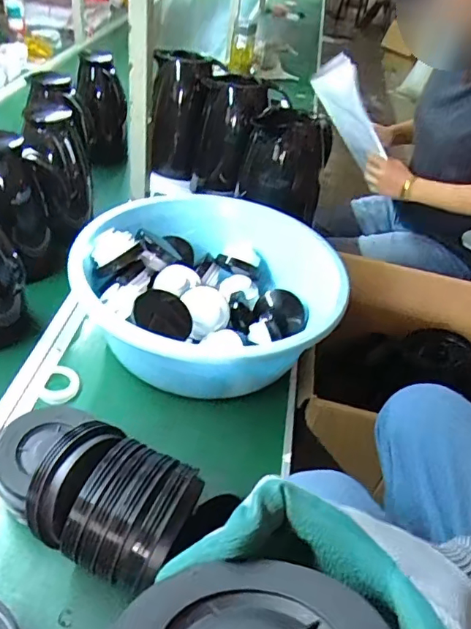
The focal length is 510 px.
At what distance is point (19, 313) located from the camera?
0.73 meters

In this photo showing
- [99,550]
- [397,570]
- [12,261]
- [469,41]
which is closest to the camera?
[397,570]

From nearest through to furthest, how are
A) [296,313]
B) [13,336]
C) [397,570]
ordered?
[397,570], [13,336], [296,313]

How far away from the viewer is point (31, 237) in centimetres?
83.1

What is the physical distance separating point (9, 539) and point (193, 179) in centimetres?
87.3

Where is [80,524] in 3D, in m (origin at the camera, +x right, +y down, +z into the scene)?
(-0.141, 0.190, 0.439)

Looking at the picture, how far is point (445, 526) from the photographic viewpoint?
0.51 meters

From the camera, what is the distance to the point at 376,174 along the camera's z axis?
1.29 meters

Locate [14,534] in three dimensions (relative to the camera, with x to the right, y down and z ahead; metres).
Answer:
(-0.230, 0.228, 0.499)

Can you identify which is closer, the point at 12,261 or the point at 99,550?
the point at 99,550

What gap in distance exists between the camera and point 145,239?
0.75m

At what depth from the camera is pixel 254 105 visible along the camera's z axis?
1.04 meters

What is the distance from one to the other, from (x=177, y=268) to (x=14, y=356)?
278 millimetres

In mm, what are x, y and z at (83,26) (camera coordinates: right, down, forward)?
(-633, -1181, 2142)

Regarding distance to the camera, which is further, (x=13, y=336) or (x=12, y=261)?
(x=13, y=336)

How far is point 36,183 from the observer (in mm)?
788

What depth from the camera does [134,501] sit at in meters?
0.45

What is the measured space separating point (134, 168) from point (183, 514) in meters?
0.74

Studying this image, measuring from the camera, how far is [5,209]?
786mm

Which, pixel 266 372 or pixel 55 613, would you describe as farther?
pixel 266 372

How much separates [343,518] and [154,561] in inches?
9.23

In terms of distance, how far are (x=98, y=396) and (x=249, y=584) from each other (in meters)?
0.49

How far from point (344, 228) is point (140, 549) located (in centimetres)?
124.7
